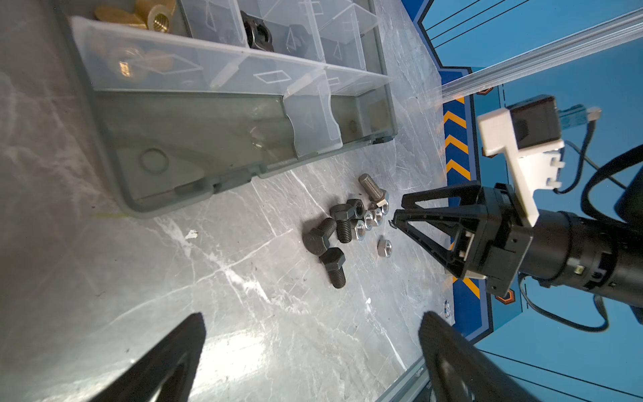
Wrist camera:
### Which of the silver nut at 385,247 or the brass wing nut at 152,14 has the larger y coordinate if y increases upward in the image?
The brass wing nut

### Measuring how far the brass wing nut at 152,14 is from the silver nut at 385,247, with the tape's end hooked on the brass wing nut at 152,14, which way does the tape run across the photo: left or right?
Right

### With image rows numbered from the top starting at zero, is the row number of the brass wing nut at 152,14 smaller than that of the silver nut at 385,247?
Yes

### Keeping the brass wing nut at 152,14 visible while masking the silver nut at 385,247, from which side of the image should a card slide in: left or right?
Right

